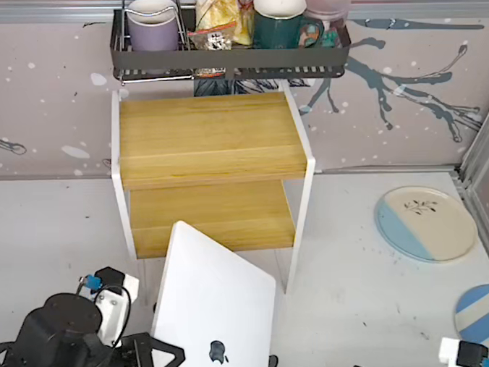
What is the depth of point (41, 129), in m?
1.172
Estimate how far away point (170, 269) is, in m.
0.685
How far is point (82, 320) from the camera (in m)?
0.488
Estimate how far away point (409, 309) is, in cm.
101.2
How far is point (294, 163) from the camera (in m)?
0.796
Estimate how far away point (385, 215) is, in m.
1.144
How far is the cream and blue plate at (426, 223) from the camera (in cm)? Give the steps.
Opposite edges: (377, 223), (475, 223)
Actual span ≈ 21.5 cm
Apparent span = 475 − 377 = 98 px
Focal length ≈ 530 px
Depth = focal length × actual span / apparent span = 530 × 21.5 / 98 = 116.3 cm
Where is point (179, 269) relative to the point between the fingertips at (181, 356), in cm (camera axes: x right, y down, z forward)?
-0.3, -10.5, 3.1
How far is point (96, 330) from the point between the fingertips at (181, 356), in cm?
19.4
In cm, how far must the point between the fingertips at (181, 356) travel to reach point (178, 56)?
48.8
